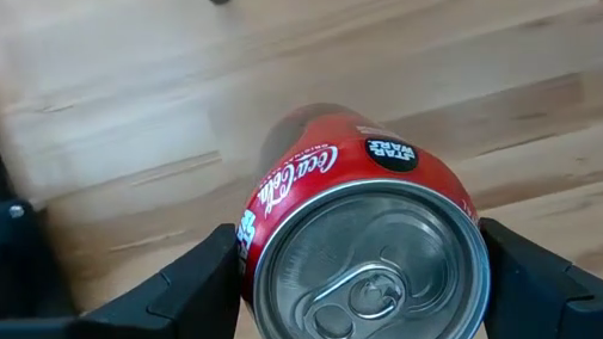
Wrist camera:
Along the viewing direction, how far away is the point at (528, 256)? Tell me briefly.
Maybe 8 cm.
If I'm looking through this camera, how far away is the point at (62, 185)? Tell me briefly.
Maybe 32 cm.
I'd like to know which is nearer the camera: the point at (551, 313) or the point at (475, 30). Tell me briefly.
Closer: the point at (551, 313)
Could you work out the distance between the point at (161, 139) and the point at (551, 313)? Tell me briefly.
Somewhere around 29 cm.
The point at (28, 304) is how far from the camera? Tell me briefly.
Somewhere near 30 cm.
Find the distance between the point at (227, 260) and the camera. Tell me briefly.
Approximately 8 cm.
Give me the depth of the point at (161, 139). Tell me briefly.
The camera is 31 cm from the point at (161, 139).
